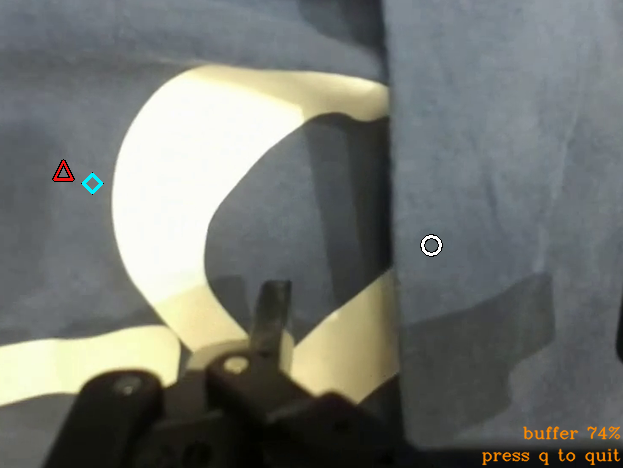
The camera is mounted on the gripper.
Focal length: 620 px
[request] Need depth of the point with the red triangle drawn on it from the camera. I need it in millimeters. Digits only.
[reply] 143
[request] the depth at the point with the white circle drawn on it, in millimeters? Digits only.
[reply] 164
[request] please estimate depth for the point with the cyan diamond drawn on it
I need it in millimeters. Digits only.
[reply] 146
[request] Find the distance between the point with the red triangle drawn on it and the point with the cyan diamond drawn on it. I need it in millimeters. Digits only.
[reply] 7
